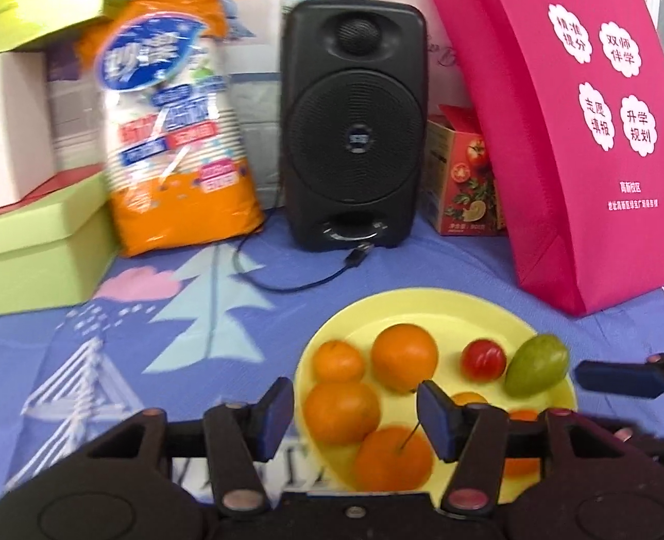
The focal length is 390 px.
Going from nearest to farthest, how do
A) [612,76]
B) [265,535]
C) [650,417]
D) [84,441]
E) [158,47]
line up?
[265,535], [84,441], [650,417], [158,47], [612,76]

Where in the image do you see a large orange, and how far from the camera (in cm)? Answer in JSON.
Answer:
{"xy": [404, 357], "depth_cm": 21.7}

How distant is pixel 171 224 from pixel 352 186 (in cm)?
17.1

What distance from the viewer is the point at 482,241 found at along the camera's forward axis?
38.6 centimetres

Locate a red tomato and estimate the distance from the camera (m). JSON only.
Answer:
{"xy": [482, 359], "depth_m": 0.232}

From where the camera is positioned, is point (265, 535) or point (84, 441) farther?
point (84, 441)

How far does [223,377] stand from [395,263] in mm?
189

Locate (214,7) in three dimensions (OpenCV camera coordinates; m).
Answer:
(-0.124, -0.269, 0.313)

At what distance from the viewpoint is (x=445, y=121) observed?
0.364 meters

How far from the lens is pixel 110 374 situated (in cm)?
23.5

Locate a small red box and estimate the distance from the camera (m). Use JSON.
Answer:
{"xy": [463, 182], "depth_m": 0.362}

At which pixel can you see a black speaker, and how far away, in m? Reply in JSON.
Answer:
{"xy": [355, 125], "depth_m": 0.303}

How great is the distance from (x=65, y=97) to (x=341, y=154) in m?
0.328

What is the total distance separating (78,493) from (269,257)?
30.7 cm

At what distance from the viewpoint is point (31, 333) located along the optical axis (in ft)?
0.829

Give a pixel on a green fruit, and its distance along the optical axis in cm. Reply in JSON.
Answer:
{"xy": [537, 365], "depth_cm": 21.6}

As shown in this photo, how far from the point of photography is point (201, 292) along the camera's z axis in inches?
12.20

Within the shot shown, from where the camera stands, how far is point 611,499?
4.5 cm

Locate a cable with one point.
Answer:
(358, 254)

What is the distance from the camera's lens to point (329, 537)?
1.91 inches

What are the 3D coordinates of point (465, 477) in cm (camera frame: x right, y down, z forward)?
(2.6, 4.1, 6.4)

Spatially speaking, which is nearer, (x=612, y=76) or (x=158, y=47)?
(x=158, y=47)

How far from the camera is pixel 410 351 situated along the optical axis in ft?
0.718
